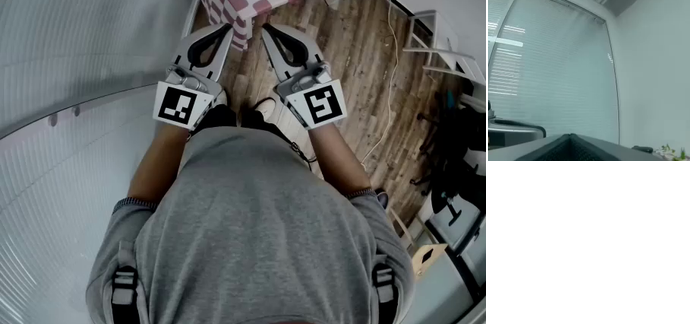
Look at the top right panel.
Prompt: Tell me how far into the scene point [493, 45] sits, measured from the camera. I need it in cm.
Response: Approximately 44.7 cm.

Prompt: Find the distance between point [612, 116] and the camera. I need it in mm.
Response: Approximately 953 mm.

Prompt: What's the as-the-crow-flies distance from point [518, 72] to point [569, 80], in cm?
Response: Approximately 36.5 cm.

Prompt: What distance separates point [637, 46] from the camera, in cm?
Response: Approximately 118.5 cm.

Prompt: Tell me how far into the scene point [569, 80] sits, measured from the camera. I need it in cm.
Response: Approximately 75.5 cm.

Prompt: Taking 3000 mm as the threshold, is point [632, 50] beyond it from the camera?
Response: No.

